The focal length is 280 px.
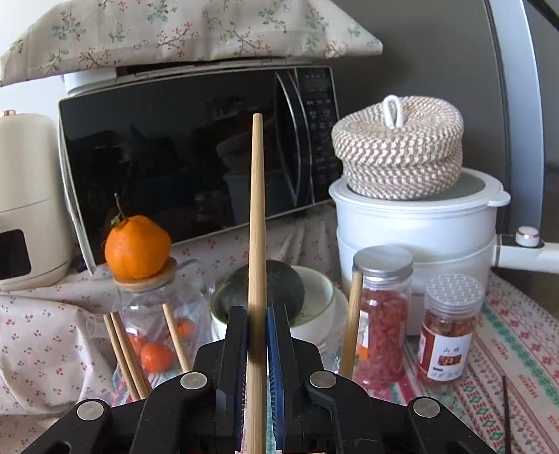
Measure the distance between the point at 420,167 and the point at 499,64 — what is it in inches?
13.22

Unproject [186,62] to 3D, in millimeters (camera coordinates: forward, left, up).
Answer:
(429, 133, 241)

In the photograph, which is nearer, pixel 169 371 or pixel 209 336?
pixel 169 371

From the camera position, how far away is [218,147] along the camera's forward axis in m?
0.485

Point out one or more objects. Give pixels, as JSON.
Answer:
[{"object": "wooden chopstick", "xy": [256, 209]}]

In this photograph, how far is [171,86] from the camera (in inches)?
16.67

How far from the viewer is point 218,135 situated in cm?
48.1

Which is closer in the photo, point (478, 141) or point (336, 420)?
point (336, 420)

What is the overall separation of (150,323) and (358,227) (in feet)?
0.913

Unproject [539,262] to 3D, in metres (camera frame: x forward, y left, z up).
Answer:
(0.329, -0.338, -0.046)

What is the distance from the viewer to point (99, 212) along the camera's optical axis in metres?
0.411

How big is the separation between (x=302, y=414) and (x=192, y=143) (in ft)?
1.458

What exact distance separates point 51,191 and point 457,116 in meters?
0.601

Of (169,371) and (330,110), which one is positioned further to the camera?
(330,110)

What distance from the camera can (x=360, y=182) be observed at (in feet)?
1.180

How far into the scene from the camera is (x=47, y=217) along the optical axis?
0.446m

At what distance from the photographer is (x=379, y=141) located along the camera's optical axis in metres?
0.312

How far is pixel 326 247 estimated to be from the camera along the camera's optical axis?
2.144ft
